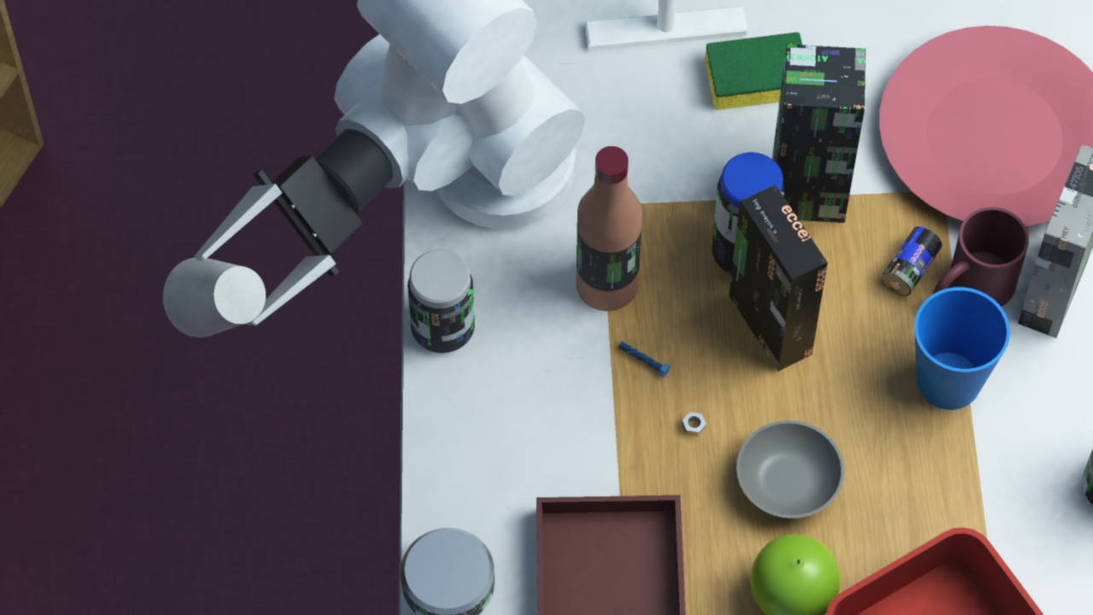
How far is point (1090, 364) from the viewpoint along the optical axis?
9.453ft

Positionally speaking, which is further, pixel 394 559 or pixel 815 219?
pixel 394 559

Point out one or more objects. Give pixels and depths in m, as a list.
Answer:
- can (447,573): 2.742 m
- box (777,278): 2.752 m

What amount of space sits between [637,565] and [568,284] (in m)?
0.30

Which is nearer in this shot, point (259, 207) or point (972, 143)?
point (259, 207)

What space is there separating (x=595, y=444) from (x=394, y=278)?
1.06m

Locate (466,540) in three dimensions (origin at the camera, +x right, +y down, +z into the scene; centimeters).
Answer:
(-7.2, 21.1, 275.7)

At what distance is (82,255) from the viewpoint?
12.719 ft

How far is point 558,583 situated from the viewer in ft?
9.09

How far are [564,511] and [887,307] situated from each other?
378 millimetres

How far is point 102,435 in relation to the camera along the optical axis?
375.7 cm

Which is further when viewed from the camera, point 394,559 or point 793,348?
point 394,559

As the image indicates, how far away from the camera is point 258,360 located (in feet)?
12.49

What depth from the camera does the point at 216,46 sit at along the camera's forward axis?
13.210 feet

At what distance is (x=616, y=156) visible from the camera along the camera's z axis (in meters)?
2.72

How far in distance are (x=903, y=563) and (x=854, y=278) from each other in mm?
334

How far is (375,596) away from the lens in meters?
3.66

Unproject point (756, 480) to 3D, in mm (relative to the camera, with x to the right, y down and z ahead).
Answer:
(194, 160, 2816)
